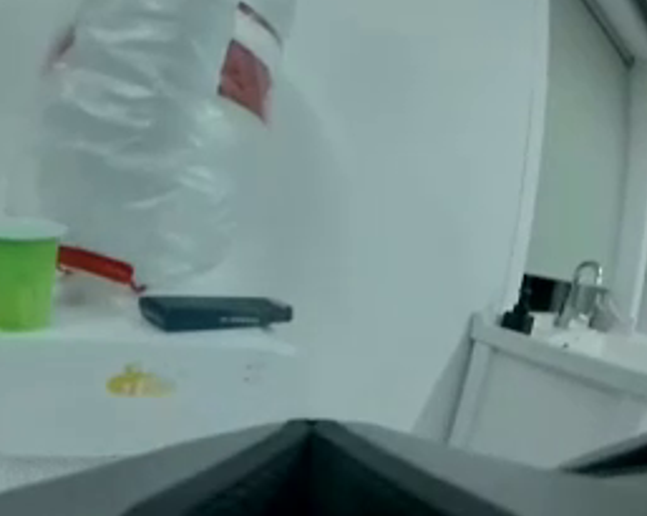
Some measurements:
<question>What depth does the camera see the dispenser seen at x=129, y=398 at?</question>
<answer>0.283 m or so.</answer>
<question>How far from the camera would you say the spot at pixel x=147, y=421 is?</question>
<answer>About 0.294 m from the camera.</answer>
<question>camera to the spot at pixel x=625, y=192 distance pls</question>
<answer>Somewhere near 2.162 m.</answer>
<question>I'm checking: the spot at pixel x=91, y=381 further than 0.5 m from the camera? True or false?</question>
<answer>false</answer>
<question>camera to the spot at pixel x=328, y=366 longer than camera to the spot at pixel x=623, y=144? True or false?</question>
<answer>false</answer>
<question>depth of the spot at pixel x=313, y=69</question>
<answer>About 0.671 m from the camera.</answer>
<question>Compute the depth of the spot at pixel x=630, y=122 in camera coordinates.</question>
<answer>The depth is 2.142 m.</answer>
